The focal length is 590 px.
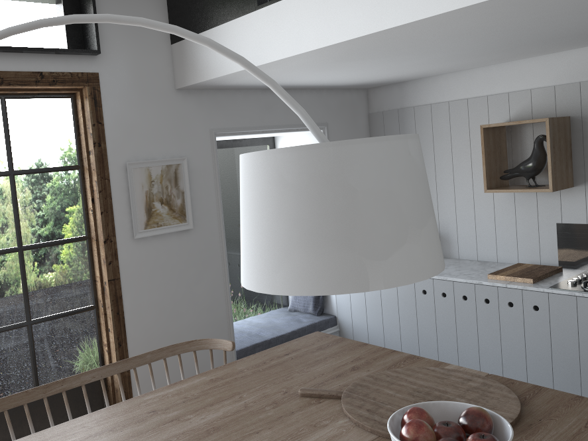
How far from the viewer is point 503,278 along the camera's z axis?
12.6ft

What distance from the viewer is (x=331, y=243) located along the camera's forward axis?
3.68 feet

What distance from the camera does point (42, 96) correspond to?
3269mm

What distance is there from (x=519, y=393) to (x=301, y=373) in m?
0.83

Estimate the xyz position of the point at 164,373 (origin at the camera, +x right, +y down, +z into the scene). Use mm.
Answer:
(-829, 980, 3732)

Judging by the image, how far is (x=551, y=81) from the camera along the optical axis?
12.9ft

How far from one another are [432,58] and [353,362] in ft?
6.28

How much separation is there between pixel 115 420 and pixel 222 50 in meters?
1.50

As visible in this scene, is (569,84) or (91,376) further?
(569,84)

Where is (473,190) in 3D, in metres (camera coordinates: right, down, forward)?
(1.31, -0.22, 4.43)

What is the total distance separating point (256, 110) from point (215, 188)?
26.5 inches

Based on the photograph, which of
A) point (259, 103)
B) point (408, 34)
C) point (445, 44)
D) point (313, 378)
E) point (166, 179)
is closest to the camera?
point (313, 378)

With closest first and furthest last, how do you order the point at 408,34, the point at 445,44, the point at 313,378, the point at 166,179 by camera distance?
1. the point at 313,378
2. the point at 408,34
3. the point at 445,44
4. the point at 166,179

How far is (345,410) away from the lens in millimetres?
2075

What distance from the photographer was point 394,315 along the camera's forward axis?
4.40 metres

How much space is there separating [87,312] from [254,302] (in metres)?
1.76

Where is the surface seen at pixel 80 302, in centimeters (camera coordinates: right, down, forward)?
(-129, 50, 348)

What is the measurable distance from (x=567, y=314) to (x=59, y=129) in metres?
3.12

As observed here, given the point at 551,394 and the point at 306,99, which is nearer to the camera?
the point at 551,394

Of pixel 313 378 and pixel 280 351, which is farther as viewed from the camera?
pixel 280 351

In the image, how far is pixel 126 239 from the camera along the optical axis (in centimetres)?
352

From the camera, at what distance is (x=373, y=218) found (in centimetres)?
113

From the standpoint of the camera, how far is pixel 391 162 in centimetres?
115
